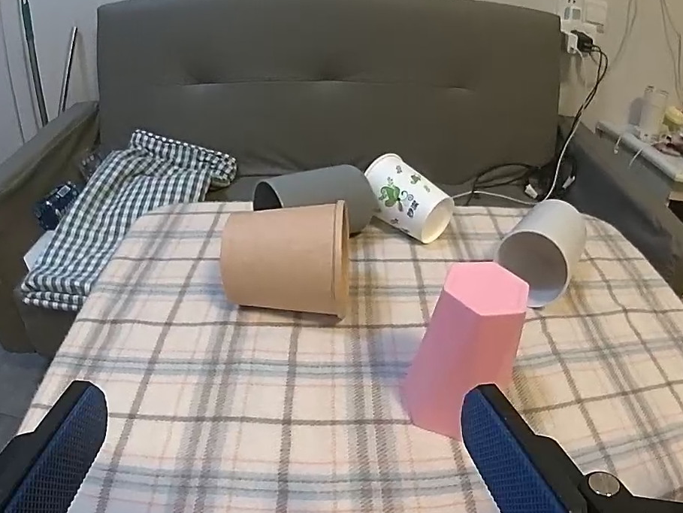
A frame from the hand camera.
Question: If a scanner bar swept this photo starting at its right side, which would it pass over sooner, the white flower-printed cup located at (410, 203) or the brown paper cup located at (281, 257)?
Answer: The white flower-printed cup

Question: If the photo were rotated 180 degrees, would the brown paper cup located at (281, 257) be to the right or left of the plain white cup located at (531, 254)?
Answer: Right

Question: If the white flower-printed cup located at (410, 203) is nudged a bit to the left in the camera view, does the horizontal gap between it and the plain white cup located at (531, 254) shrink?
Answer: No

